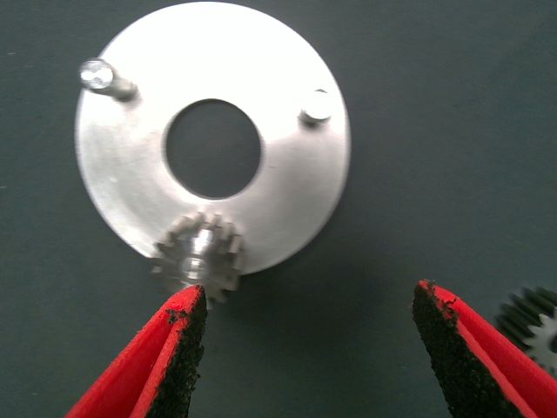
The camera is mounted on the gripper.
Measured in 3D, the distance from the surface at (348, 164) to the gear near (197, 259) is 9.0 centimetres.
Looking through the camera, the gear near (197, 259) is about 15.1 centimetres away.
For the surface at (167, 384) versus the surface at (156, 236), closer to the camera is the surface at (167, 384).
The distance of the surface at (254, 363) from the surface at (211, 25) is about 18.4 centimetres.
